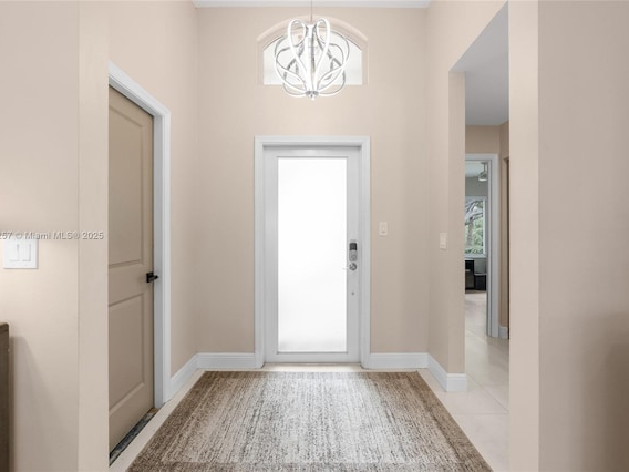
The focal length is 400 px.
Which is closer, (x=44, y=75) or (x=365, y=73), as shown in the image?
(x=44, y=75)

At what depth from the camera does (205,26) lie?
3.45m

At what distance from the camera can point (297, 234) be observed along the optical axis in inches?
142

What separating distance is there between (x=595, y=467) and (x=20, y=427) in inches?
86.0

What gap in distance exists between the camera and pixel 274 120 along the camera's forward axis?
3.47m

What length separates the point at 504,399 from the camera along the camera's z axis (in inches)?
114

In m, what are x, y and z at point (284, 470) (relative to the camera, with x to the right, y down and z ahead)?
(-0.15, 1.19, 2.01)

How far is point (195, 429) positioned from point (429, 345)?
2.04 meters

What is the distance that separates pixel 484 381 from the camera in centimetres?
326

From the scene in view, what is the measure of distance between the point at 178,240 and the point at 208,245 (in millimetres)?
475

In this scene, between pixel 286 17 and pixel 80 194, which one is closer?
pixel 80 194

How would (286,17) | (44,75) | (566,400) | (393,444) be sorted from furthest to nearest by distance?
(286,17) → (393,444) → (566,400) → (44,75)

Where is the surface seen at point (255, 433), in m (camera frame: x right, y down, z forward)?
(-0.36, 1.19, 2.38)

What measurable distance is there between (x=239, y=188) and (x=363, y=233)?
1159 millimetres

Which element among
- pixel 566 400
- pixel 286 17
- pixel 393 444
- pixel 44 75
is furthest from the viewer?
pixel 286 17

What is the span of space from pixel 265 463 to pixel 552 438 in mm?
1359

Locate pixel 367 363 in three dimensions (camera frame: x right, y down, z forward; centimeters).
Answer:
(46, 113, 348)

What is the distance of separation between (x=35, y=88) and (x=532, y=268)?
1.98 meters

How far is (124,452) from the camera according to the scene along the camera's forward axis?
2169 mm

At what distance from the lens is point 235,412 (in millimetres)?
2646

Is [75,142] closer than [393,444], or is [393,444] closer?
[75,142]

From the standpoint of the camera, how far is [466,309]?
21.9ft

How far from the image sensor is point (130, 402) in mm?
2394
